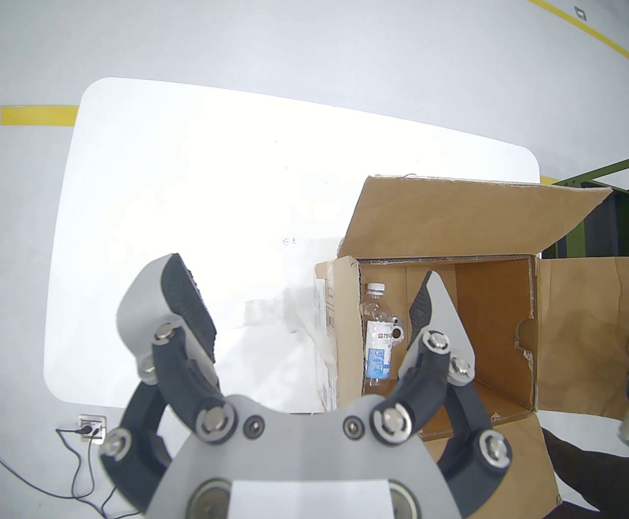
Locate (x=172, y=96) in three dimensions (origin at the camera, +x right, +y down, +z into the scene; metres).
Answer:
(-0.248, -0.307, 0.416)

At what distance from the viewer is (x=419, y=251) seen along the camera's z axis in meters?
0.29

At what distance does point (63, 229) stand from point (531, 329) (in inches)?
30.53

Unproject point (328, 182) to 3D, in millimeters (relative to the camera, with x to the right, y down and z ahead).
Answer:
(44, -155, 456)

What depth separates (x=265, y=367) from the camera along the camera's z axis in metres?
0.42

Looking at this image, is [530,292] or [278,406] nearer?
[530,292]

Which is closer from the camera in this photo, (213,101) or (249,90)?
(213,101)

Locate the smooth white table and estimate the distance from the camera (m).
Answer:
(197, 196), 0.418 m

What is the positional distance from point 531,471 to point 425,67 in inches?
64.21

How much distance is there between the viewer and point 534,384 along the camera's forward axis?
319 millimetres

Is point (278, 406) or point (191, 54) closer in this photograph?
point (278, 406)

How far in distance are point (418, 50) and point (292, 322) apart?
1.58m

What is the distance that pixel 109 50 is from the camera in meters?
0.94

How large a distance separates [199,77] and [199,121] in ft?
2.80

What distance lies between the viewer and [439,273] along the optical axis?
0.48 metres

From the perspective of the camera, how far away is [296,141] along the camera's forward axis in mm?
449

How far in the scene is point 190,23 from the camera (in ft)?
3.29

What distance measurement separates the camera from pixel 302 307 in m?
0.44
